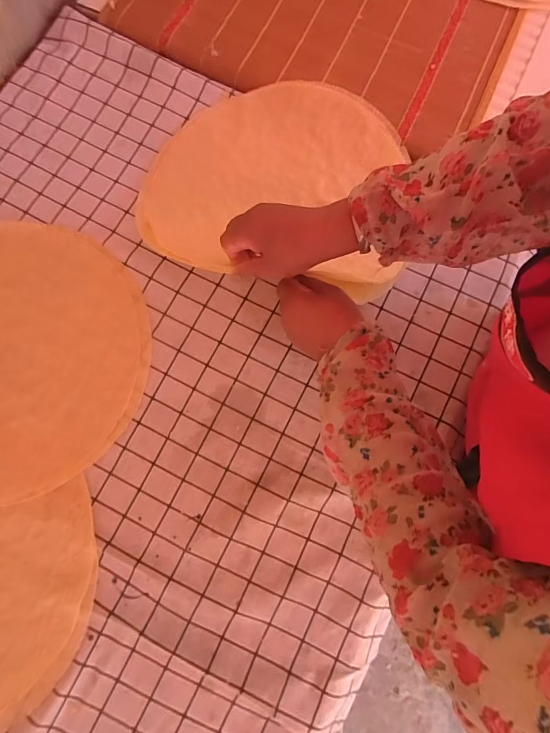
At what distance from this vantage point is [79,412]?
0.516 meters

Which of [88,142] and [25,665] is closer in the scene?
[25,665]

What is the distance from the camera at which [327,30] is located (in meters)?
0.564

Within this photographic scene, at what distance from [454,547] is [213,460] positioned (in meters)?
0.304

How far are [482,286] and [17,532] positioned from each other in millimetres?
658

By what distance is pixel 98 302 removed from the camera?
53.2cm

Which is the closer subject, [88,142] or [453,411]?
[453,411]

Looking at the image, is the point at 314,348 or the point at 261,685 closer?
the point at 314,348

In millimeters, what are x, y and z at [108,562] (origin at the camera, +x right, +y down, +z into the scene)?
(-191, 222, 492)

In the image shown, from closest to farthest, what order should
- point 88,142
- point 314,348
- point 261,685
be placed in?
point 314,348
point 261,685
point 88,142

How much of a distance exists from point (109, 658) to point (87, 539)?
130 millimetres

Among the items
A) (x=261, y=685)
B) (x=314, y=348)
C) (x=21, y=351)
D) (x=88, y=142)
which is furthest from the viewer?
(x=88, y=142)

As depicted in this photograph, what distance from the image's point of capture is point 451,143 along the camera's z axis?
0.305m

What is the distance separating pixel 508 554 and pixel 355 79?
0.616 m

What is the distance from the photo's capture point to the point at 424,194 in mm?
305

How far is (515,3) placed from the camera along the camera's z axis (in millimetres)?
561

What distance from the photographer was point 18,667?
48.0 cm

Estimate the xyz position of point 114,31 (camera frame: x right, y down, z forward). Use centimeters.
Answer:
(-24.9, -52.7, 58.8)

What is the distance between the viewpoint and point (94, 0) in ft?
1.974

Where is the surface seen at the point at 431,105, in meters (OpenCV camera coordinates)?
(0.227, -0.382, 0.542)

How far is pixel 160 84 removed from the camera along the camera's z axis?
0.583m

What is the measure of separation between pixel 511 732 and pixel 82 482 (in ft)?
1.505

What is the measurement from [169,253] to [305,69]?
0.359 metres
